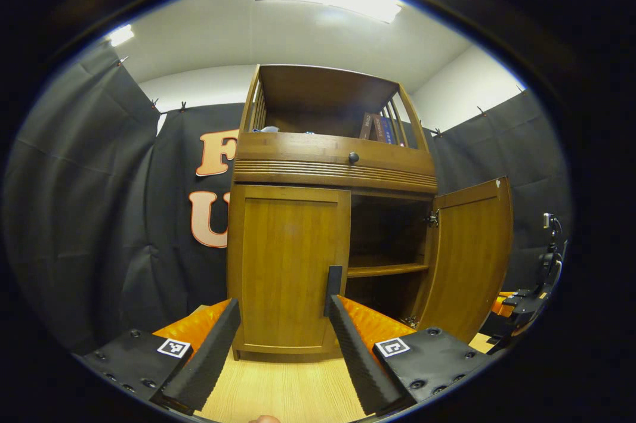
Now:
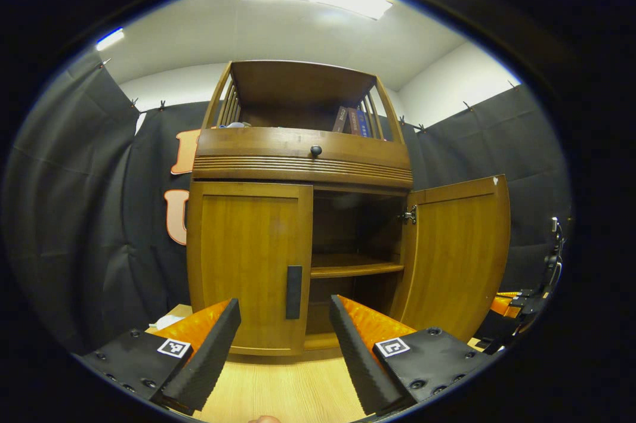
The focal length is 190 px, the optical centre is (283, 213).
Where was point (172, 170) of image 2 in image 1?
[197, 172]
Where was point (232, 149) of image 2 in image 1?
[273, 154]
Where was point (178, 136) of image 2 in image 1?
[202, 137]
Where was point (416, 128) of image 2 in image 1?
[432, 133]
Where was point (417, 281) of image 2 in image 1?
[437, 281]
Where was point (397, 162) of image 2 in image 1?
[423, 169]
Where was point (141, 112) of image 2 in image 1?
[162, 113]
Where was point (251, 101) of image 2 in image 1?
[277, 105]
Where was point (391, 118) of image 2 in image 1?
[414, 125]
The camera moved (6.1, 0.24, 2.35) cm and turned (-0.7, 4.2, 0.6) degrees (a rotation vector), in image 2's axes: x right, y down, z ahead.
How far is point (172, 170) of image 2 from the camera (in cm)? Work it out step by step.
Same point in image 1: (197, 172)
Lens distortion: too large to triangulate
Estimated depth ≈ 92.5 cm
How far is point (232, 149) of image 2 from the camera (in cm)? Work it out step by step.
Same point in image 1: (273, 154)
Lens distortion: too large to triangulate
Estimated depth ≈ 41.5 cm
